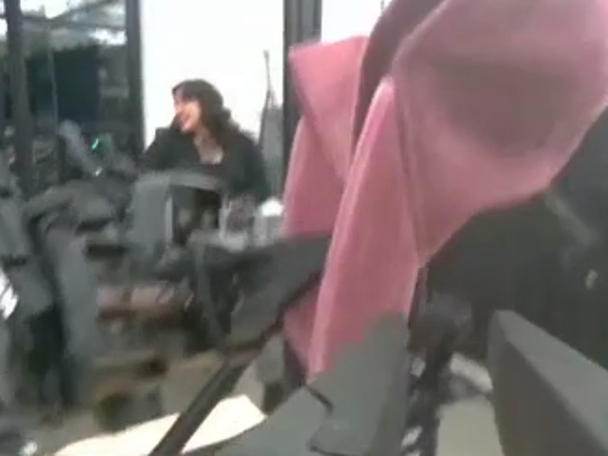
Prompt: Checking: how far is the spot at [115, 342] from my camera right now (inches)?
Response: 11.6 inches

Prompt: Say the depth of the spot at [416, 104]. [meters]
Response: 0.168 meters

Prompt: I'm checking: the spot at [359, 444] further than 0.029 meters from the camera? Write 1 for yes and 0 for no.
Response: 1

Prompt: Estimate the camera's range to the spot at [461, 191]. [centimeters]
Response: 18.0 centimeters

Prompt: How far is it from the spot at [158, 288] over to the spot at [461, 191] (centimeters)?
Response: 17.8 centimeters

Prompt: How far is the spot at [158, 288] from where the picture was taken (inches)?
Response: 12.0 inches

